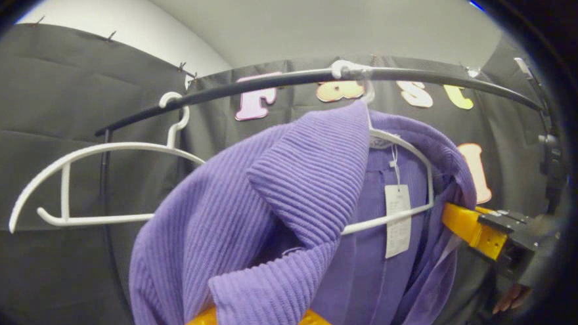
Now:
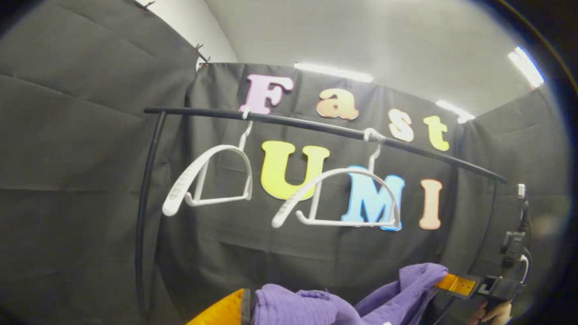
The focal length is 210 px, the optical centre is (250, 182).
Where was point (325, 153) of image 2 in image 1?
hidden
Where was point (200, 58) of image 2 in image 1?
[187, 75]
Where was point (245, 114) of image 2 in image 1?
[169, 102]
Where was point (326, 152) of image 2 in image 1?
hidden
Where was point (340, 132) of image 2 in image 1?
[296, 81]
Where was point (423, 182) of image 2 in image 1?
[461, 149]
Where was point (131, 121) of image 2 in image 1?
[124, 151]
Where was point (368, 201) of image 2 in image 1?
hidden
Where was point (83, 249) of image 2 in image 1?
[98, 284]
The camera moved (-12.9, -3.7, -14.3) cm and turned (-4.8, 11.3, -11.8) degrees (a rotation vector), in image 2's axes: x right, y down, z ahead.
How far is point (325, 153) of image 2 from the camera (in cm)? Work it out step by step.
In image 1: hidden, so can't triangulate
Depth by eye ≈ 102.5 cm
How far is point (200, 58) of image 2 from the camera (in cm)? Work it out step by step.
In image 1: (187, 75)
Lens distortion: too large to triangulate
Depth by eye ≈ 129.4 cm
